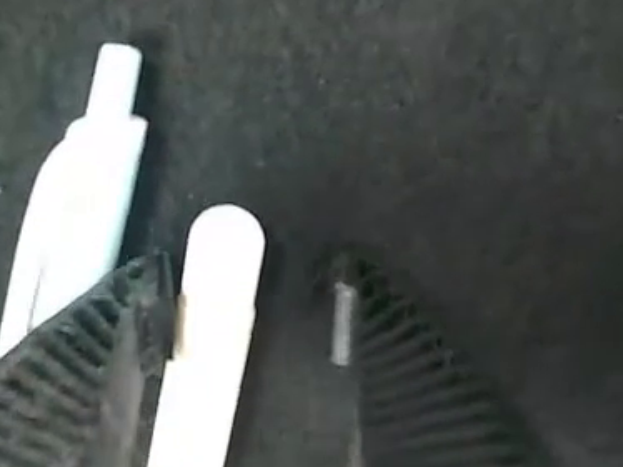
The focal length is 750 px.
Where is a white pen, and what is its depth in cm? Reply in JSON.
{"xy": [209, 362], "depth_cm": 12.5}
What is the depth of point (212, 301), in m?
0.122
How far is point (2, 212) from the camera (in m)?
0.122
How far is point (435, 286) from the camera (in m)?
0.126
